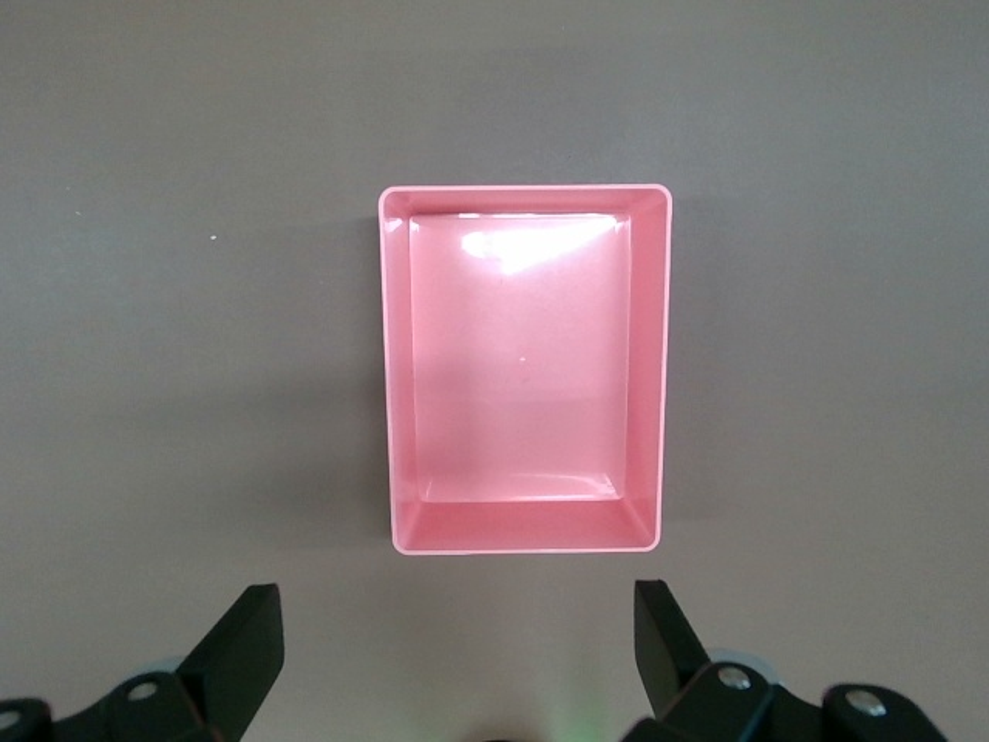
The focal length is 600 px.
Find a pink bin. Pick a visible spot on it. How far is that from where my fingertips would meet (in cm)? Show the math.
Where the fingertips would meet: at (458, 591), depth ≈ 16.4 cm
Pink bin: at (527, 292), depth ≈ 59.7 cm
Forward = object depth - fingertip depth = 59.7 - 16.4 = 43.3 cm
Right of the fingertips ≈ 4.1 cm
Down from the fingertips ≈ -14.0 cm
Total distance = sqrt(forward^2 + right^2 + down^2) = sqrt(43.3^2 + 4.1^2 + (-14.0)^2) = 45.7 cm
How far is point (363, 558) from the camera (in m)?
0.642
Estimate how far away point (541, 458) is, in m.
0.626
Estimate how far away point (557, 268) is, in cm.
59.3
